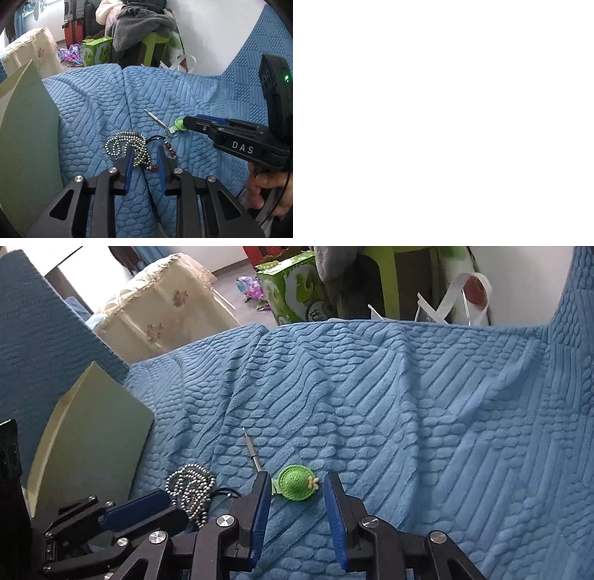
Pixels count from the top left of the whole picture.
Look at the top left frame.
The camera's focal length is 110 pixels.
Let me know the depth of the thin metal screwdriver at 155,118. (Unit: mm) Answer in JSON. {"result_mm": 178}
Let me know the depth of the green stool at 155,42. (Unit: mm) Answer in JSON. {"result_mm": 474}
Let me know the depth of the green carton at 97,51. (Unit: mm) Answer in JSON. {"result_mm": 492}
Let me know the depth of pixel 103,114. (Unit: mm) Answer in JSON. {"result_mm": 164}
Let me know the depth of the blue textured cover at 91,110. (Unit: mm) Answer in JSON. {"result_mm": 162}
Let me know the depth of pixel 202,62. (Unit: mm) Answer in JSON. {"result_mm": 493}
